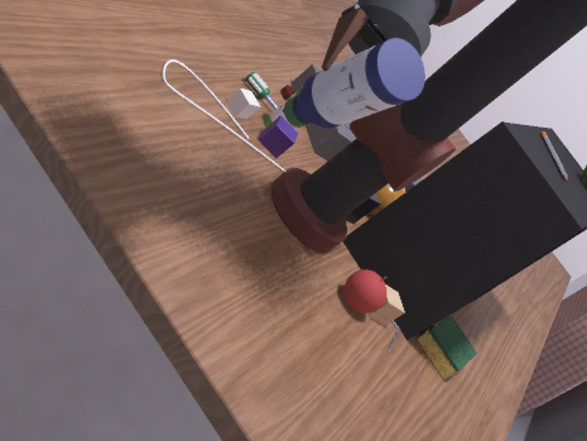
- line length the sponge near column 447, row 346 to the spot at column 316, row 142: 0.40 metres
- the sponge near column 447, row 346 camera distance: 1.27 metres
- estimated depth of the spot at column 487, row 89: 1.03 metres
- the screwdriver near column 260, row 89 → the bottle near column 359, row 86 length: 0.69 metres
